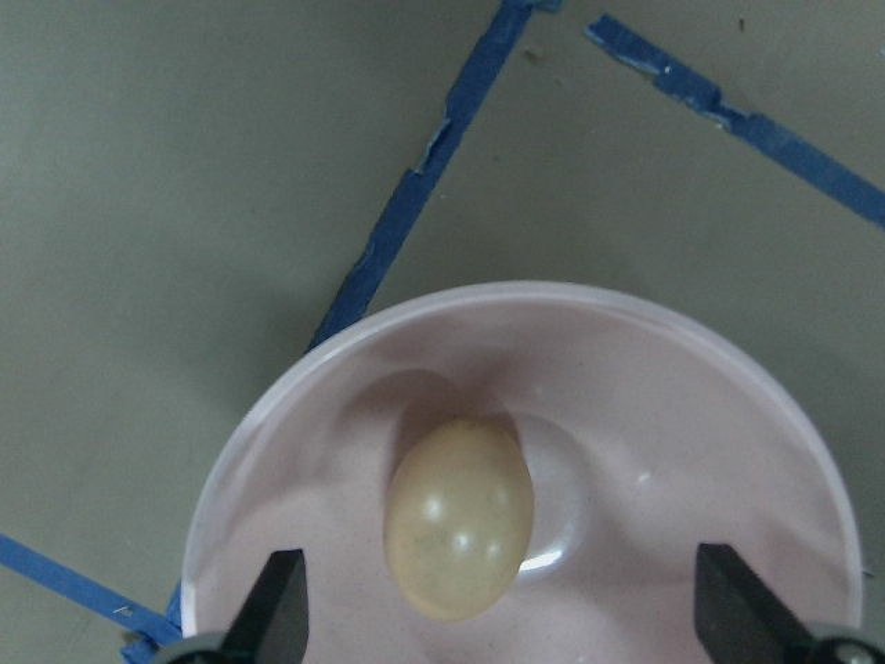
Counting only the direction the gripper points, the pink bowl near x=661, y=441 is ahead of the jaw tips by 2.6cm.
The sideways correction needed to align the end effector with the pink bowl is 4.9cm right.
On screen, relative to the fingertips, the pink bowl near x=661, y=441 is higher.
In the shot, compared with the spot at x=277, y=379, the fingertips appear lower.
